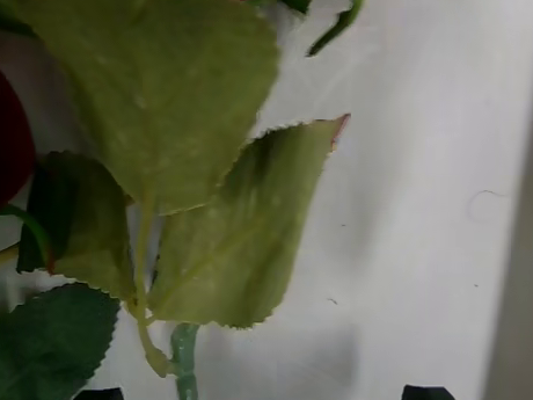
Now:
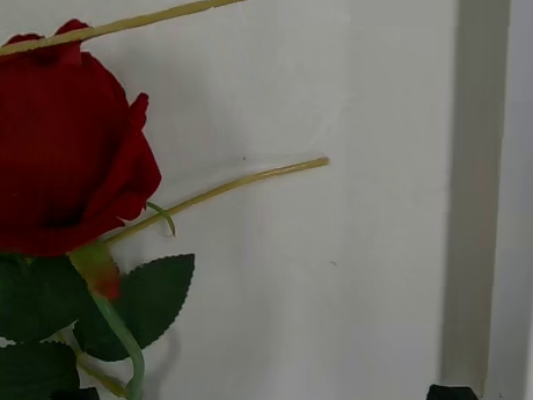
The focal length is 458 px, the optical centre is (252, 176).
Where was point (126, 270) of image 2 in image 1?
[7, 310]
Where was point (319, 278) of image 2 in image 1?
[308, 323]
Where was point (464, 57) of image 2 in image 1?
out of view
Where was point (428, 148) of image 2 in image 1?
[494, 129]
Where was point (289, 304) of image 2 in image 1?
[261, 358]
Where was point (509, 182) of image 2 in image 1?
out of view
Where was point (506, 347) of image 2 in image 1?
out of view
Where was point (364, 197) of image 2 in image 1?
[385, 204]
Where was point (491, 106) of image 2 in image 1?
out of view
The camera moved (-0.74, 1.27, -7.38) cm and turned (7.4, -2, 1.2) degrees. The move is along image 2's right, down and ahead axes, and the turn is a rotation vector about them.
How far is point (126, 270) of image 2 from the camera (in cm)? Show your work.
In image 1: (7, 310)
Lens distortion: small
Corrected for the turn = (7, 310) rotated by (-7.4, 2, -1.2) degrees = (20, 379)
Shift in y = 379 - 270 = 109 px
Pixels from centre = 379 - 176 = 203 px
Depth = (focal length * move down - pixels from centre * move ahead) / shift = (458 * 1.27 - 203 * (-7.38)) / 109 = (581.66 - (-1498.14)) / 109 = 2079.8 / 109 = 19.1 cm
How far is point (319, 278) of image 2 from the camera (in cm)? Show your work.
In image 1: (308, 323)
Lens distortion: small
Corrected for the turn = (308, 323) rotated by (-7.4, 2, -1.2) degrees = (332, 391)
Shift in y = 391 - 278 = 113 px
Pixels from centre = 391 - 176 = 215 px
Depth = (focal length * move down - pixels from centre * move ahead) / shift = (458 * 1.27 - 215 * (-7.38)) / 113 = (581.66 - (-1586.7)) / 113 = 2168.36 / 113 = 19.2 cm
